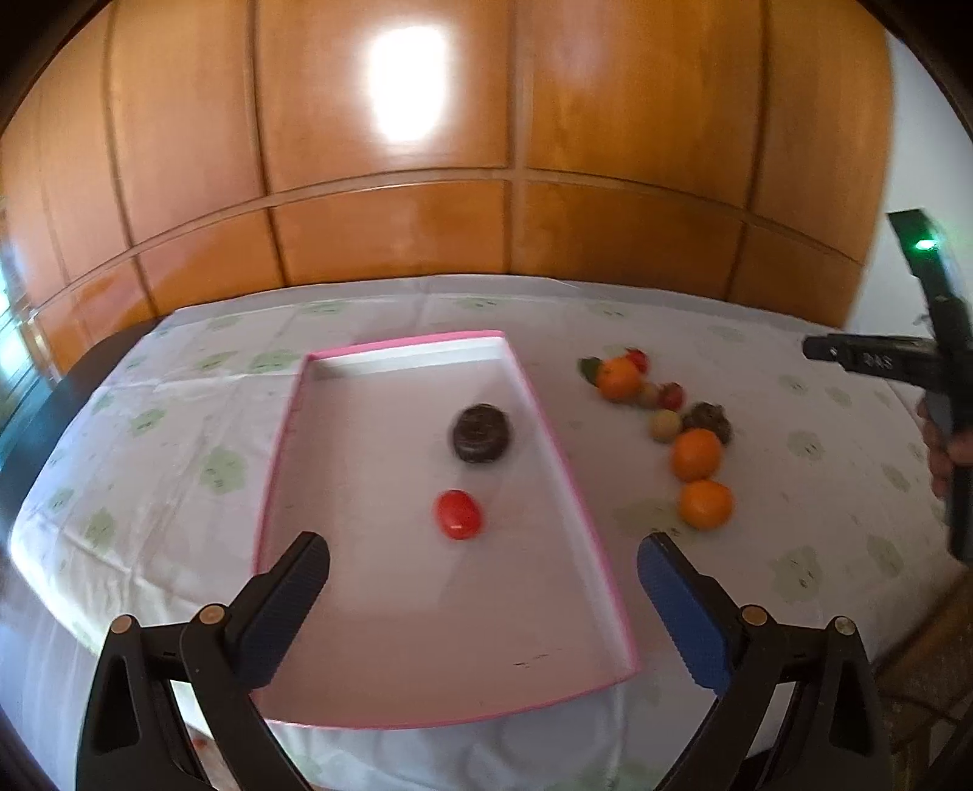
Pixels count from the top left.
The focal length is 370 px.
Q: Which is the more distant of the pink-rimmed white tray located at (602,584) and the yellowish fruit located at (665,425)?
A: The yellowish fruit is farther.
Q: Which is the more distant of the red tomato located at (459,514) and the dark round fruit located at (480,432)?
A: The dark round fruit is farther.
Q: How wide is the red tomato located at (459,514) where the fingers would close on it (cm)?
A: Probably around 2.9 cm.
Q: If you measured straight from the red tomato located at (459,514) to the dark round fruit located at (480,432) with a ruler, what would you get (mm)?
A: Best guess: 65 mm.
